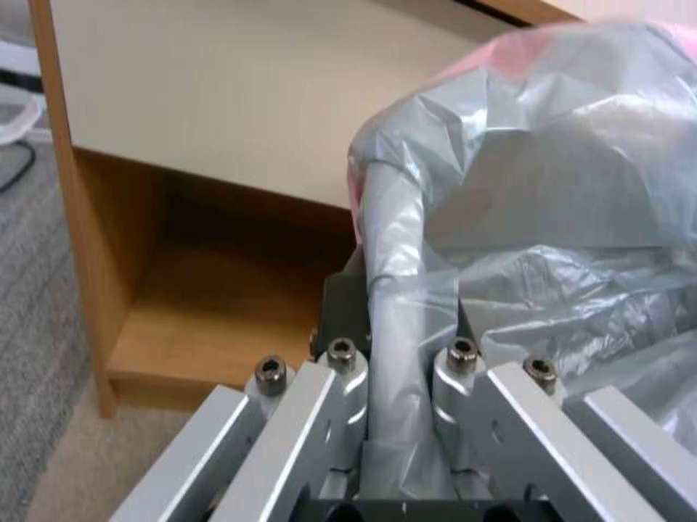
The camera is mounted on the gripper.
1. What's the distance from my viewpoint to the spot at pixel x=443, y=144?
approx. 0.123 metres
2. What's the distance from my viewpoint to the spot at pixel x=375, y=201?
approx. 0.119 metres
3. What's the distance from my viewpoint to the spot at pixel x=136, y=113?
approx. 0.268 metres
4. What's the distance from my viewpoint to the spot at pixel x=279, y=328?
approx. 0.503 metres
